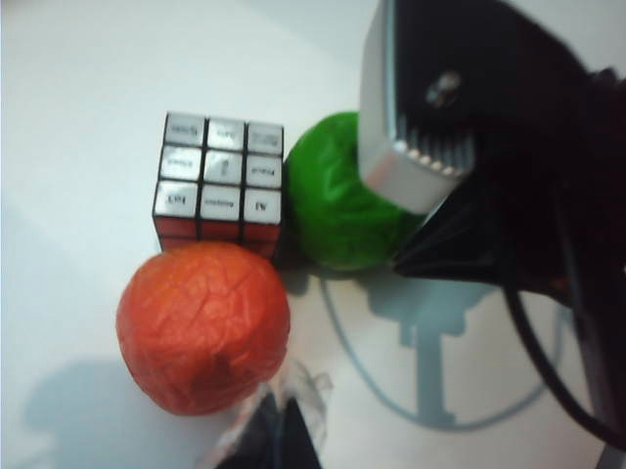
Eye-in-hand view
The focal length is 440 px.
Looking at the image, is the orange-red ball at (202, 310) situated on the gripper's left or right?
left
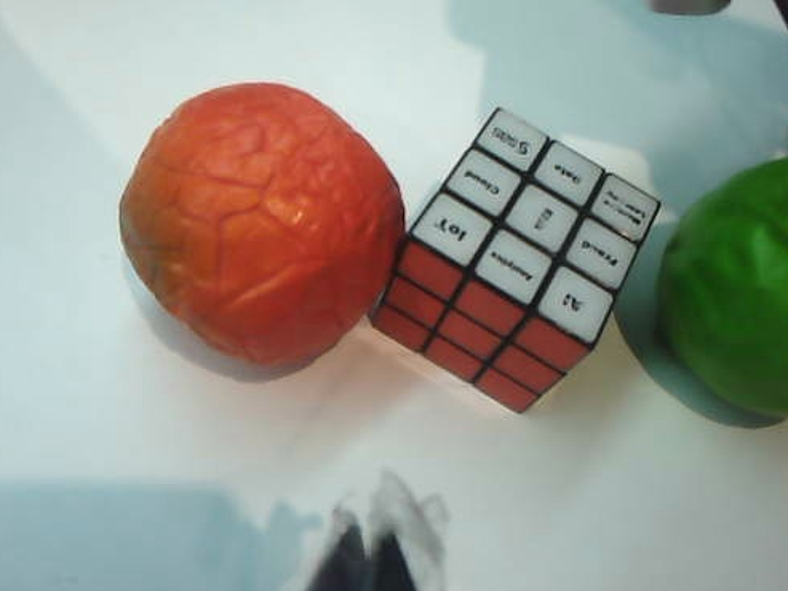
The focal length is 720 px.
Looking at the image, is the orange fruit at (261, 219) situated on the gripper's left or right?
left
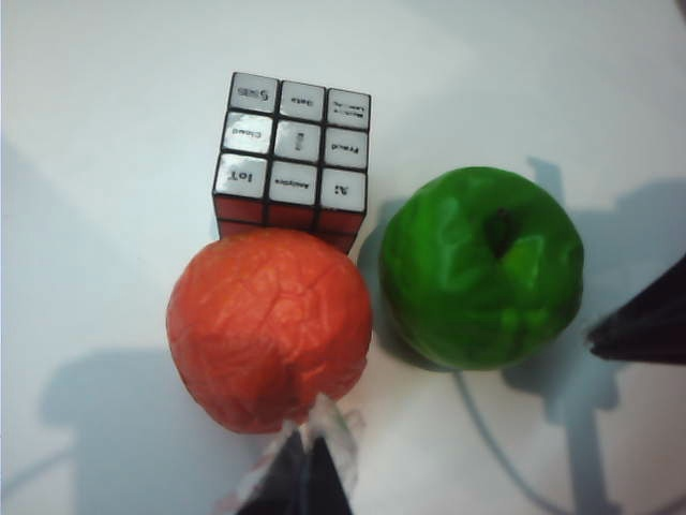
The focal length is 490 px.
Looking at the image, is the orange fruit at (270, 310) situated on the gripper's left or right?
left
